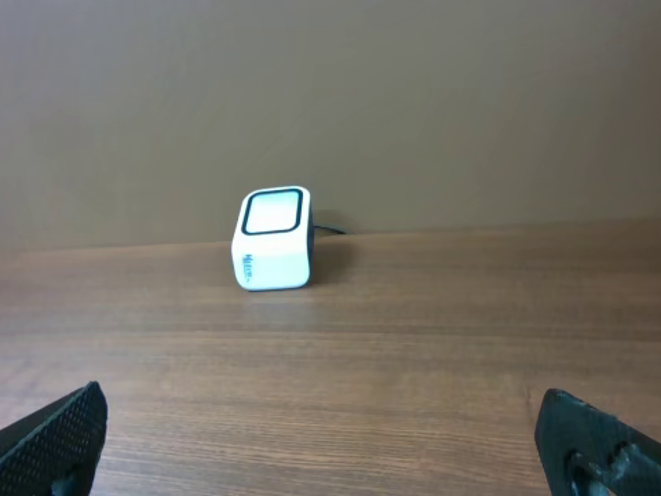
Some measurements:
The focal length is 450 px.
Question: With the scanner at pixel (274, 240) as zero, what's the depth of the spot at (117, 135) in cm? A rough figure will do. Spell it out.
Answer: thirteen centimetres

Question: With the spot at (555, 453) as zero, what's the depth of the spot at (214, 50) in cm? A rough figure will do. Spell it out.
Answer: forty-seven centimetres

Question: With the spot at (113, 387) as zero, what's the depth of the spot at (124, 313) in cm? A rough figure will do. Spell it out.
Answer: twelve centimetres

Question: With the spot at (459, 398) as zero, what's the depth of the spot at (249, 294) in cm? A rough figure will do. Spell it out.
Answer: nineteen centimetres

